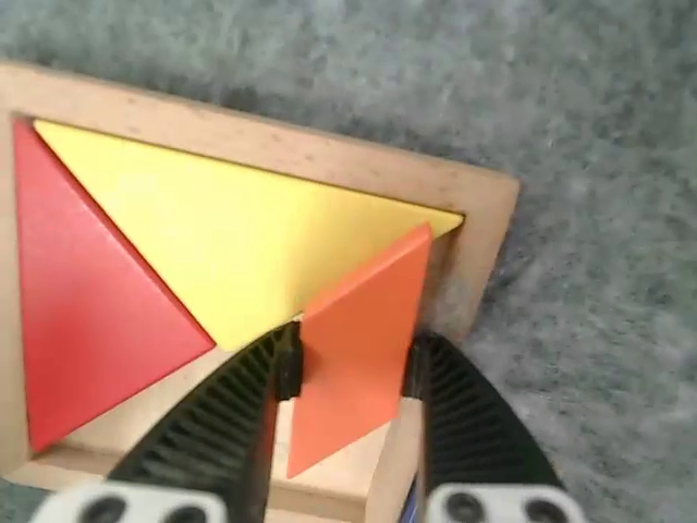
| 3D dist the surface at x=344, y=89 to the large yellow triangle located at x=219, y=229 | 4.4 cm. |
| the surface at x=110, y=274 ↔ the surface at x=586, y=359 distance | 13.0 cm. |
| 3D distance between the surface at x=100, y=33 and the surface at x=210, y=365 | 8.9 cm. |
